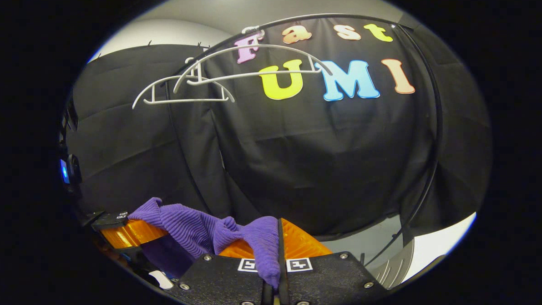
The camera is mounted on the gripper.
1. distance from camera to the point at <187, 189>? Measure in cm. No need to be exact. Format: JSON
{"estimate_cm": 88}
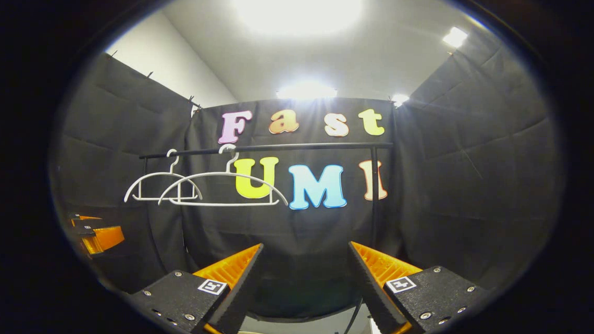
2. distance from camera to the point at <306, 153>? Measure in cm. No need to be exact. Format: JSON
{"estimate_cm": 111}
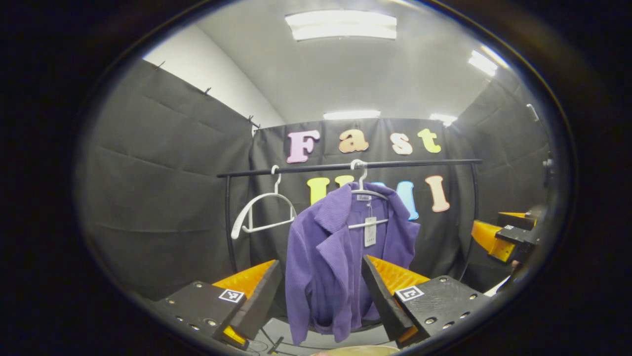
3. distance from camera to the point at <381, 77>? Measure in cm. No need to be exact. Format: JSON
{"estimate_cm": 172}
